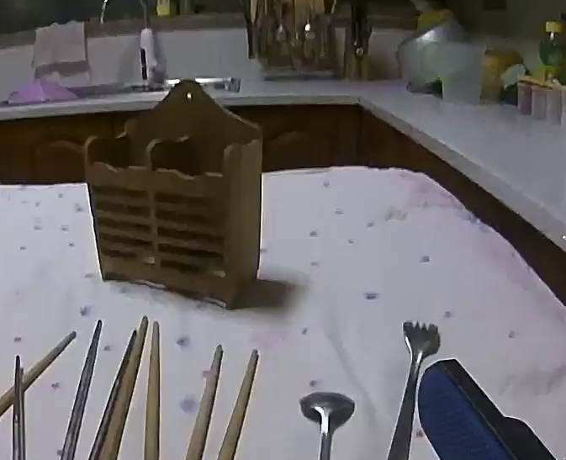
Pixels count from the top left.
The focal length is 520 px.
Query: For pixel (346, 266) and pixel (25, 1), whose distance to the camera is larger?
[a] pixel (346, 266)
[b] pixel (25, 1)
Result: [b] pixel (25, 1)
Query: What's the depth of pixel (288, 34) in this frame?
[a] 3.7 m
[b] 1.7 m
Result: [b] 1.7 m
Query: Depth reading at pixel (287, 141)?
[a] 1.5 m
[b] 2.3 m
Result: [a] 1.5 m
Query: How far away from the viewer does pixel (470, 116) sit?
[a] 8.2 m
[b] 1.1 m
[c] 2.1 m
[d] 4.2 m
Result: [b] 1.1 m
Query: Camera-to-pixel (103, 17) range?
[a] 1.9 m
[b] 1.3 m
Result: [a] 1.9 m
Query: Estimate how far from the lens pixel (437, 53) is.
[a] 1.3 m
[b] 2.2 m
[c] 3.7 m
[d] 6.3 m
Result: [a] 1.3 m
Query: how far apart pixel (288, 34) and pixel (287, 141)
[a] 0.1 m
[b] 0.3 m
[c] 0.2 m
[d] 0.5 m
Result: [d] 0.5 m
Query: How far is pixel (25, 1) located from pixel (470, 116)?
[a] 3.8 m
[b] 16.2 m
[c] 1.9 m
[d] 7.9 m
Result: [c] 1.9 m
